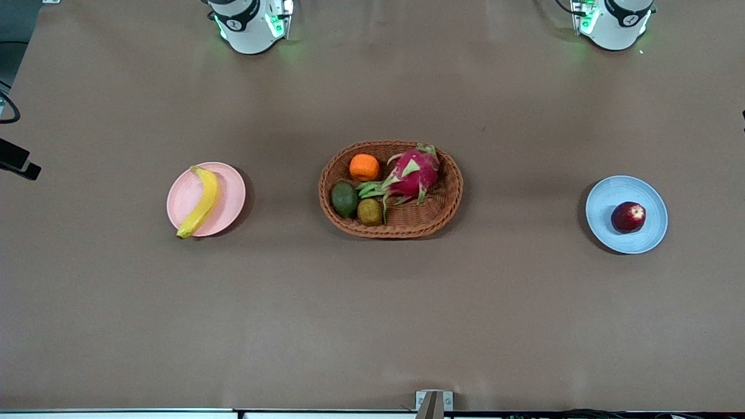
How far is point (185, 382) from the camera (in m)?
0.98
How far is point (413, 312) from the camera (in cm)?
102.9
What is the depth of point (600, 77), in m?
1.25
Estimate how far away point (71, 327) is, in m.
1.03
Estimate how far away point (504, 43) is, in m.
1.29
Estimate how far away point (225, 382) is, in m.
0.98
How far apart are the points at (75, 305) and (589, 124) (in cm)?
134.7
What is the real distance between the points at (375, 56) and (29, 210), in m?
0.98
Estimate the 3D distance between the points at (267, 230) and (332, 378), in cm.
38.9
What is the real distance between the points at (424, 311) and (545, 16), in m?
0.93
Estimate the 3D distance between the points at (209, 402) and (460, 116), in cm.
90.4
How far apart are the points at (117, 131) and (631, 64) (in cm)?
143.9
